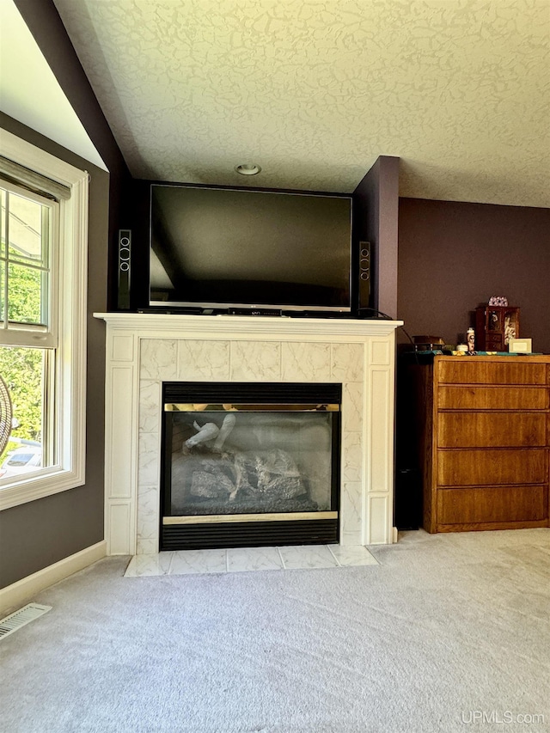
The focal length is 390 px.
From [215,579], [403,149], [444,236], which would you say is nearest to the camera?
[215,579]

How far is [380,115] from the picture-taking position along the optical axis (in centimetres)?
208

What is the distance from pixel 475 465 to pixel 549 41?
2.22m

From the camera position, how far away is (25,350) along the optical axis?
1909mm

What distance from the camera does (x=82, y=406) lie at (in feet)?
6.86

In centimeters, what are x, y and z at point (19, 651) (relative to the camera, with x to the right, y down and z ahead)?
(-93, 104, 143)

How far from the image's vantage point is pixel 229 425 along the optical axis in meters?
2.47

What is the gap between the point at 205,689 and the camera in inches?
50.2

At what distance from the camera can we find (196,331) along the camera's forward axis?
2.31m

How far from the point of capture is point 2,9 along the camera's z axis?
4.10ft

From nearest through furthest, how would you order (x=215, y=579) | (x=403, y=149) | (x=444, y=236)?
(x=215, y=579) → (x=403, y=149) → (x=444, y=236)

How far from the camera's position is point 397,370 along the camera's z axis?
121 inches

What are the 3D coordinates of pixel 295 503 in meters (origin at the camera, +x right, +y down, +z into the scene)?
(0.13, 0.87, 2.48)

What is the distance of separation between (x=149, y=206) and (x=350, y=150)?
134cm

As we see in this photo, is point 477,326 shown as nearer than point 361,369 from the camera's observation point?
No

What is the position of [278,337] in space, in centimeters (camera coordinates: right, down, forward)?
(2, -18, 240)

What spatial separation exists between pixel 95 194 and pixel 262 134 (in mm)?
1006

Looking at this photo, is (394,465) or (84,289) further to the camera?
(394,465)

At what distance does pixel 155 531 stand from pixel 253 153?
239cm

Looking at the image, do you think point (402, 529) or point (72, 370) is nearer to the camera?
point (72, 370)

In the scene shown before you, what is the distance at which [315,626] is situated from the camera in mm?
1617

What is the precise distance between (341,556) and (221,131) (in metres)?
2.55

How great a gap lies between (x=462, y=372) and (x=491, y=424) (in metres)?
0.41
